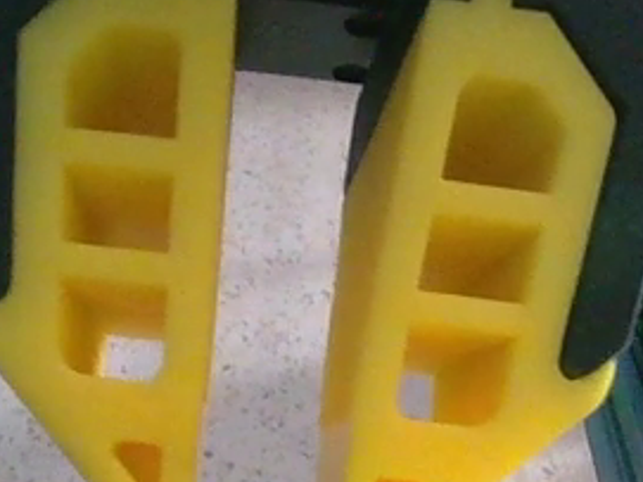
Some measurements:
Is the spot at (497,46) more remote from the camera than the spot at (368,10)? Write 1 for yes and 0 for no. 0
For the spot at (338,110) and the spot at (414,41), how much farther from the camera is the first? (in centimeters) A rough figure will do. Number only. 50
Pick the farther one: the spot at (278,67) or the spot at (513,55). spot at (278,67)
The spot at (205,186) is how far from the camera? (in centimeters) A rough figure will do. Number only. 9
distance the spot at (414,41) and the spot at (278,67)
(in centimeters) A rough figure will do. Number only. 5
